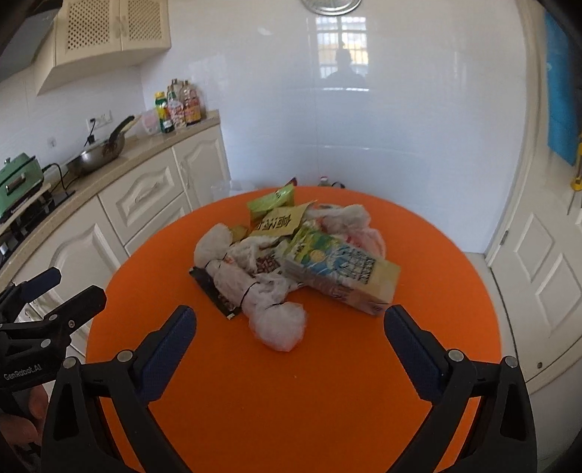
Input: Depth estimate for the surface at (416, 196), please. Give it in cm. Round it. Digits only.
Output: 114
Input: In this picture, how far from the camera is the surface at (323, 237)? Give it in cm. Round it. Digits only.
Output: 25
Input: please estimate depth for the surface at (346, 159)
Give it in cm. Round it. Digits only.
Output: 113
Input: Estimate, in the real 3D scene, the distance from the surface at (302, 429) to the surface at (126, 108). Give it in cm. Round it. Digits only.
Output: 167
